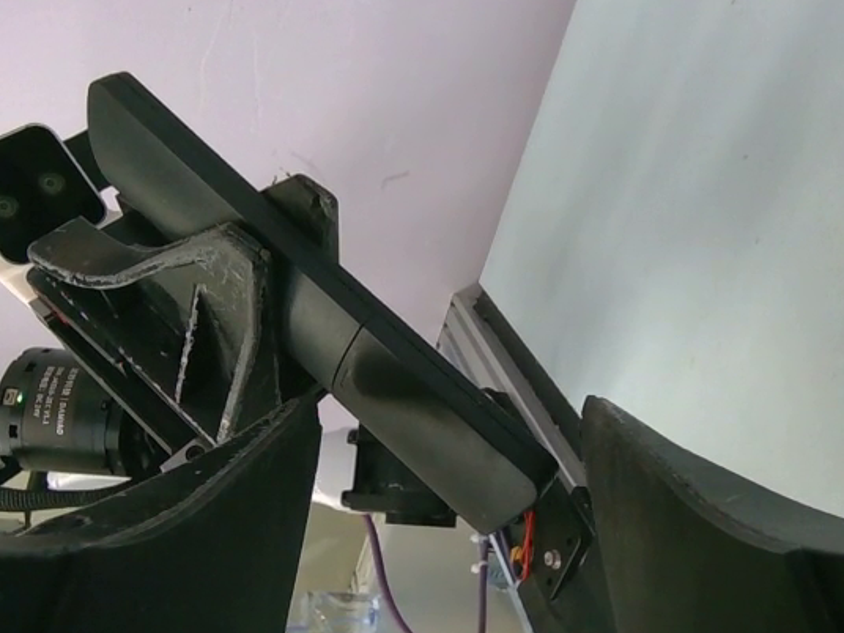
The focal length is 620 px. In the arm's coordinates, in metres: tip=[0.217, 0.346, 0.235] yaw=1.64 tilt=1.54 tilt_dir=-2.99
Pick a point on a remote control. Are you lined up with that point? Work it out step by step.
Remote control: at (337, 328)
Where the gripper would land, going straight down: (449, 409)
Gap right in the image: about 0.000 m
Gap up in the image: about 0.016 m
Image right, in the arm's axes = (cos(yaw), sin(yaw)) = (cos(1.64), sin(1.64)) = (-0.069, 0.998)
Image up, in the arm's axes = (-sin(yaw), cos(yaw)) = (-0.998, -0.069)
Move = gap right * image right + gap up * image up = 0.000 * (-0.069, 0.998) + 0.016 * (-0.998, -0.069) = (-0.016, -0.001) m
New position = tip + move = (0.217, 0.346) + (-0.016, -0.001) = (0.201, 0.345) m
Distance to move = sqrt((-0.016)^2 + (-0.001)^2) = 0.016 m
Lined up (within 0.02 m)? 0.016 < 0.02, so yes
